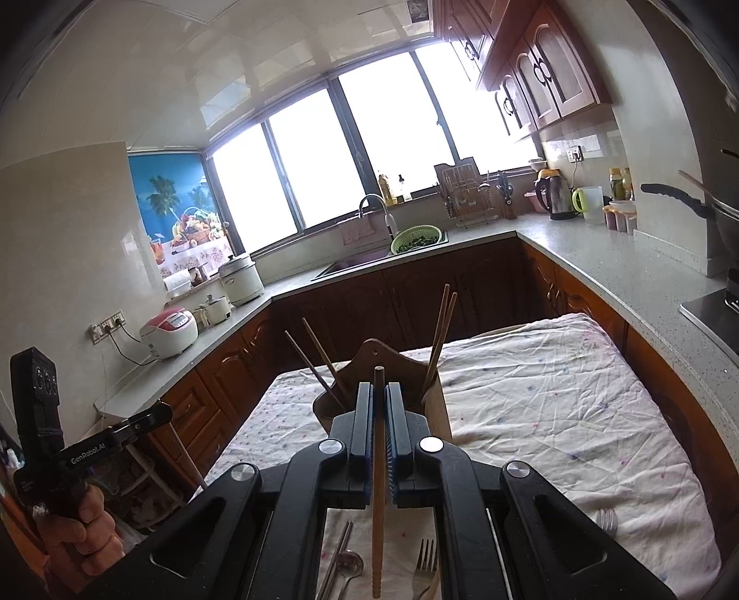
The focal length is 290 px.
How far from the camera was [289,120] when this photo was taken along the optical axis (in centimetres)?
186.0

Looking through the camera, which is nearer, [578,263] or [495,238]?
[578,263]

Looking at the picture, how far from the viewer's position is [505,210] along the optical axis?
4.919ft

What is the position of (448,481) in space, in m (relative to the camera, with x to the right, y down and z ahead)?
(0.018, 0.041, 0.061)

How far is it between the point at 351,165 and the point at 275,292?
1120mm

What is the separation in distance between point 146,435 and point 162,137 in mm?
2106

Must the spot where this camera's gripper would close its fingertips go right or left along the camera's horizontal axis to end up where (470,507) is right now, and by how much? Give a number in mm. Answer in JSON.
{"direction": "right", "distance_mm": 21}

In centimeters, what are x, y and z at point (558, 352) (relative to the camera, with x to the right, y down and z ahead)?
(33.8, 6.7, 44.6)

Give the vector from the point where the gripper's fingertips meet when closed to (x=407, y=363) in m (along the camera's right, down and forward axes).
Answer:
(0.037, 0.018, 0.201)

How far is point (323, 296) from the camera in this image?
1575 millimetres

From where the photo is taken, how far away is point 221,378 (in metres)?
1.187

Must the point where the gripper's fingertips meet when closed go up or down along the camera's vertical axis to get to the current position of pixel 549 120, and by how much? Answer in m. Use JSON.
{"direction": "up", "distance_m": 0.881}

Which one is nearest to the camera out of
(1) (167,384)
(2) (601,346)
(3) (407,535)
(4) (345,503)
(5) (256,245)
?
(4) (345,503)

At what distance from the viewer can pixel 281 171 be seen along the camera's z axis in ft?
6.693

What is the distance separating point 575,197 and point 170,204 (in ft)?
8.437

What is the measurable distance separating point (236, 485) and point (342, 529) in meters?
0.324

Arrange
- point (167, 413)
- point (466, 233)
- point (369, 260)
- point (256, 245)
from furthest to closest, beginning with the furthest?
point (256, 245), point (369, 260), point (466, 233), point (167, 413)

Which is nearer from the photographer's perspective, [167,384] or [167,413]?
[167,413]

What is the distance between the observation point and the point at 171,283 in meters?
1.511

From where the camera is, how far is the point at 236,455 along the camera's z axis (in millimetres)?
480

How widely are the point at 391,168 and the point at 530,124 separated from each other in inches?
42.64

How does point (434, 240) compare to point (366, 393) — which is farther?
point (434, 240)

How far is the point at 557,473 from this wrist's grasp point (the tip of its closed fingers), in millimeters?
294

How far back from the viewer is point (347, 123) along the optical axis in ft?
5.879

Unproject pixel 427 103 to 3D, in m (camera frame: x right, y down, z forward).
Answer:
(0.377, -1.563, 1.625)

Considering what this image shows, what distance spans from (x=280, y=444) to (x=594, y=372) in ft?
1.890

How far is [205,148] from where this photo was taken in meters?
1.987
